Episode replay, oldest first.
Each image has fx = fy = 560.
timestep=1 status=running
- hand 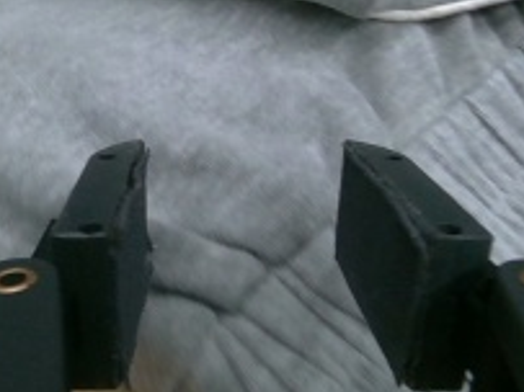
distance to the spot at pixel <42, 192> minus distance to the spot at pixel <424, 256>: 1.5 inches
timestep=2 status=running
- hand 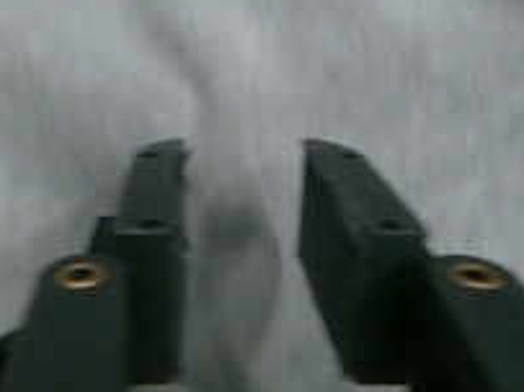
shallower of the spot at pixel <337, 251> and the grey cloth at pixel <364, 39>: The spot at pixel <337, 251>
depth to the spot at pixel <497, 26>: 6.7 inches
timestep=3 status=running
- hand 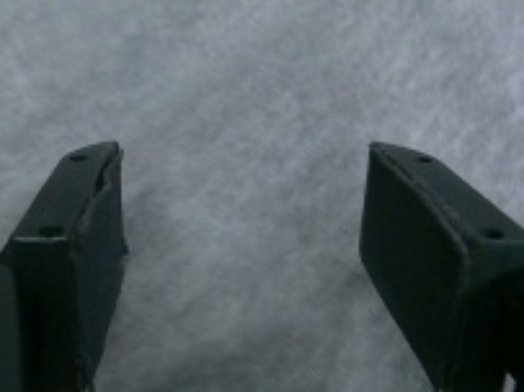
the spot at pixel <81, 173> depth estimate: 3.2 inches
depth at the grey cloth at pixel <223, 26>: 5.5 inches
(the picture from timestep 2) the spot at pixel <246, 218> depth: 4.7 inches
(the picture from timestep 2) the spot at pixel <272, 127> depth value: 5.3 inches
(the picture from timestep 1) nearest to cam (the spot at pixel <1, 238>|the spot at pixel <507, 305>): The spot at pixel <507, 305>
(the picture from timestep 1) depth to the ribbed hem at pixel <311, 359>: 4.4 inches
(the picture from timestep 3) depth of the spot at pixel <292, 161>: 4.6 inches
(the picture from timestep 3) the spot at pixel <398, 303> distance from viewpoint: 3.4 inches
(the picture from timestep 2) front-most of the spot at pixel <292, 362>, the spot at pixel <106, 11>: The spot at pixel <292, 362>
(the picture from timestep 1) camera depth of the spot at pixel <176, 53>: 6.2 inches
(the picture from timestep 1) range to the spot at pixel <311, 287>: 4.8 inches
